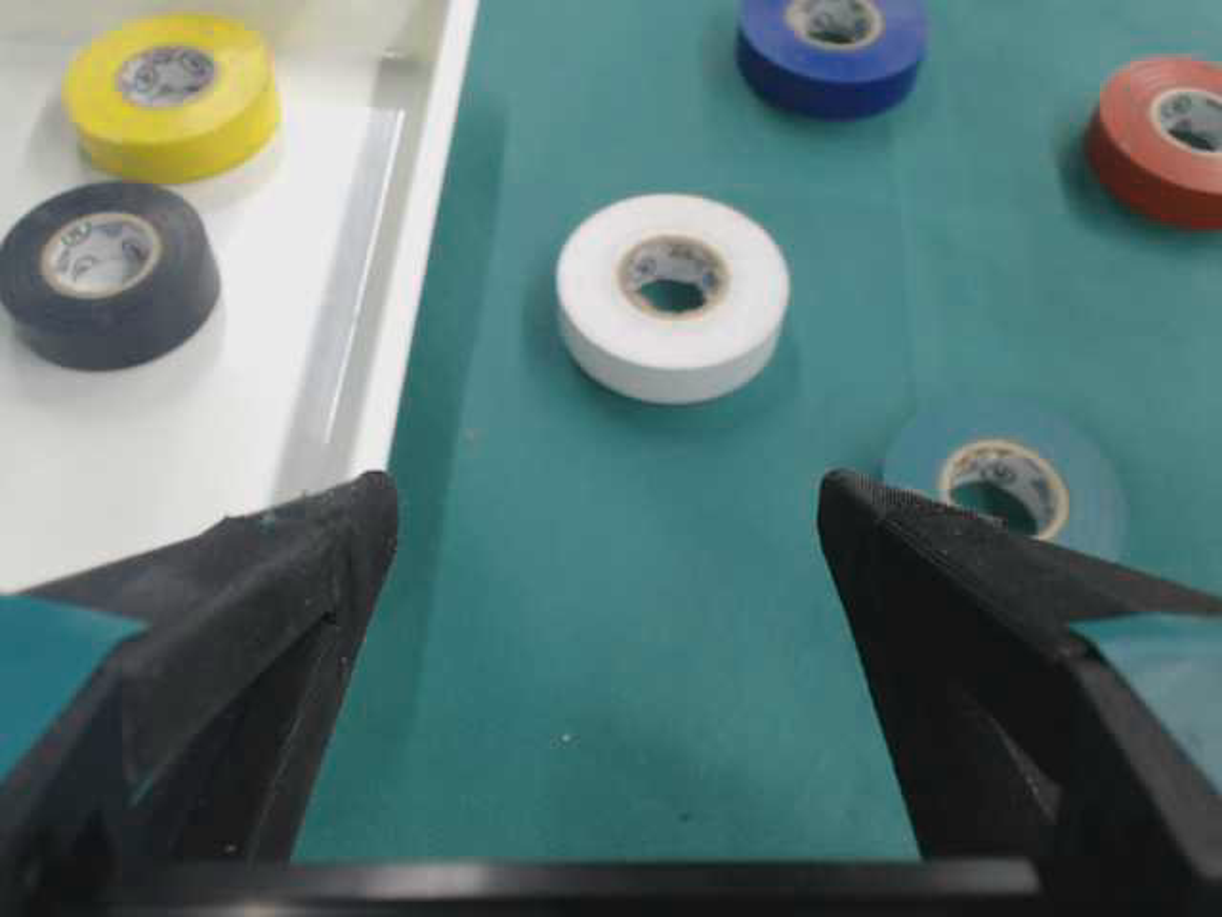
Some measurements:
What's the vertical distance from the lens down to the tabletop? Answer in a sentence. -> The camera is 31.8 centimeters above the tabletop.
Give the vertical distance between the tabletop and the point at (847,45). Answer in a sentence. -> Measured up from the tabletop, the point at (847,45) is at 1.8 centimeters.
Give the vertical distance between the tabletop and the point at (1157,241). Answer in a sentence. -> Relative to the tabletop, the height of the point at (1157,241) is 0.0 centimeters.
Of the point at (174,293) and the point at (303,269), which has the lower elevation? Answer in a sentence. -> The one that's lower is the point at (303,269).
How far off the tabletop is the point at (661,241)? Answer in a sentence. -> Relative to the tabletop, the height of the point at (661,241) is 1.6 centimeters.
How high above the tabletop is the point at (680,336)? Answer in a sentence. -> Measured up from the tabletop, the point at (680,336) is at 1.7 centimeters.
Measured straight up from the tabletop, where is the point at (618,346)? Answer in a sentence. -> Measured up from the tabletop, the point at (618,346) is at 1.7 centimeters.
